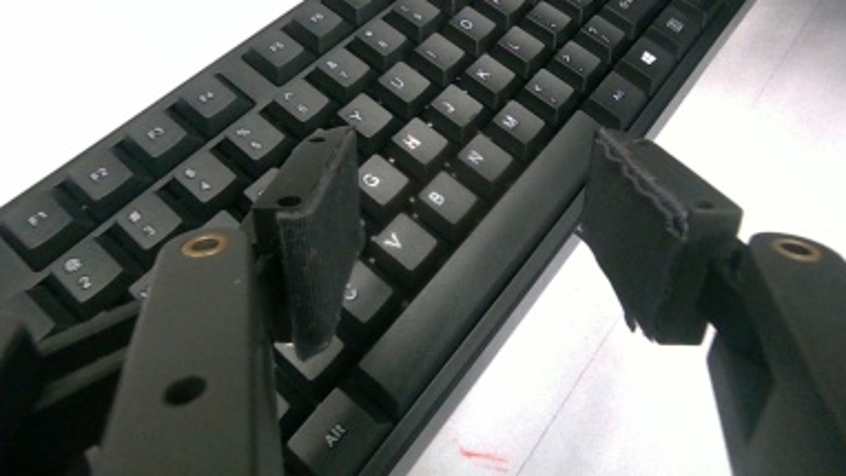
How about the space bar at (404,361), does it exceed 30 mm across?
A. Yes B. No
B.
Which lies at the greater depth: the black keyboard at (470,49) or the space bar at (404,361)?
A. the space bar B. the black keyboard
B.
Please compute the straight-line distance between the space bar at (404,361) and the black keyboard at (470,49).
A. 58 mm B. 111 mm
B.
